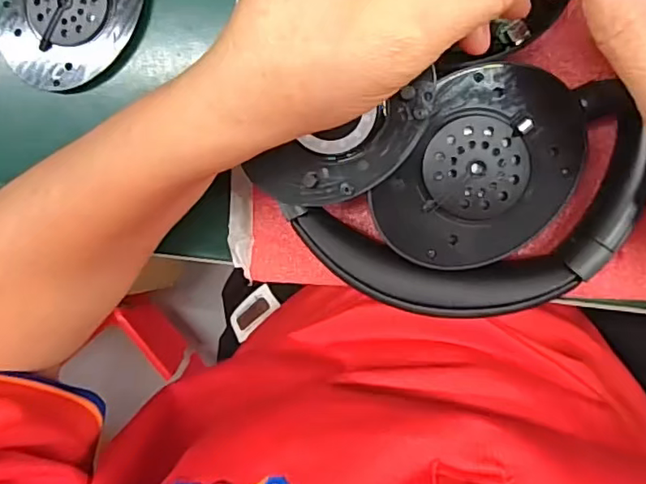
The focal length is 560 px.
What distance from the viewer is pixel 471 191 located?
0.22 m

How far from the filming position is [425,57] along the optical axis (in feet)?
0.50

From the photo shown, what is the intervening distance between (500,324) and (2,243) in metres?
0.32

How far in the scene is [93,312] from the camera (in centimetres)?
24.6

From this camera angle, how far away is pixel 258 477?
9.38 inches

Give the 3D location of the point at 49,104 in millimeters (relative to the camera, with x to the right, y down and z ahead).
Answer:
(-137, -69, 267)

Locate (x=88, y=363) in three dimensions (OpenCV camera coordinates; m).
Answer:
(-0.424, 0.208, 1.037)

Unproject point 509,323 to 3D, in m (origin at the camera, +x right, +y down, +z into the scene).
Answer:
(0.127, 0.052, 0.407)

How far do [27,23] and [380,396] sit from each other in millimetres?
252

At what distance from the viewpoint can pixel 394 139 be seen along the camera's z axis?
22.3 cm

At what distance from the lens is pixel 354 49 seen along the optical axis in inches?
5.91

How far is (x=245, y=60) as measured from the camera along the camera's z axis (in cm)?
15.8

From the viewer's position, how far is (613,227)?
22.6cm

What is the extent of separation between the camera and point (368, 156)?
22.5 cm

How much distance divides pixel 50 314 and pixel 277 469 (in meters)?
0.11

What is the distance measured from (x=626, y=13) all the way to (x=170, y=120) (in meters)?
0.14
